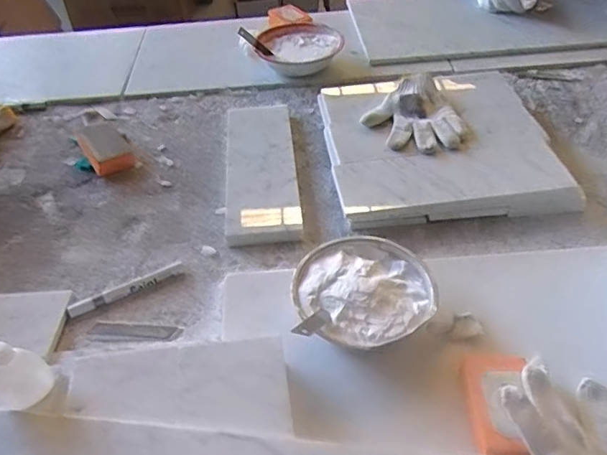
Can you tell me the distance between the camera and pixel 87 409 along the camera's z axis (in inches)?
18.66

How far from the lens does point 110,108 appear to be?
914 millimetres

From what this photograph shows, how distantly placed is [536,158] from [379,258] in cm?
28.3

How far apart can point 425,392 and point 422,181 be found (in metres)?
0.285

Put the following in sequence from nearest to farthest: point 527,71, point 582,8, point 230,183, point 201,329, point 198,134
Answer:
point 201,329 → point 230,183 → point 198,134 → point 527,71 → point 582,8

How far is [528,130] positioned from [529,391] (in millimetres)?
424

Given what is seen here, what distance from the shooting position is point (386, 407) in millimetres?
520

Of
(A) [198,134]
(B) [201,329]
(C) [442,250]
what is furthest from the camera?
(A) [198,134]

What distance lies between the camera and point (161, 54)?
1.025 m

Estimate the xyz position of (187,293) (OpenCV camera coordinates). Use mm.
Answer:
(-139, 79, 634)

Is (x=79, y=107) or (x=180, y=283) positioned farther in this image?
(x=79, y=107)

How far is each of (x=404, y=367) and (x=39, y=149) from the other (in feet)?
2.203

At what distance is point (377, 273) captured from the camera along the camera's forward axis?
1.897 feet

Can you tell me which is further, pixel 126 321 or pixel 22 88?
pixel 22 88

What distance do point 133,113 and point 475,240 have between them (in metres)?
0.594

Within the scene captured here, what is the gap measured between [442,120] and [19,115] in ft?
2.270

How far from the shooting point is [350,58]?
38.43 inches

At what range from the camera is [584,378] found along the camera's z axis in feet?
1.714

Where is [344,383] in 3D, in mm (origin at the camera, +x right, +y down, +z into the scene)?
(40, 154, 527)

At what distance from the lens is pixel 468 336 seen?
1.851 feet

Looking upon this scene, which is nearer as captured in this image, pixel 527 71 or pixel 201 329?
pixel 201 329

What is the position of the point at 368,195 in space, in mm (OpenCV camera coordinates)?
(84, -41, 688)

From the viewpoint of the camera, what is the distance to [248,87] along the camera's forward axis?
3.099 ft
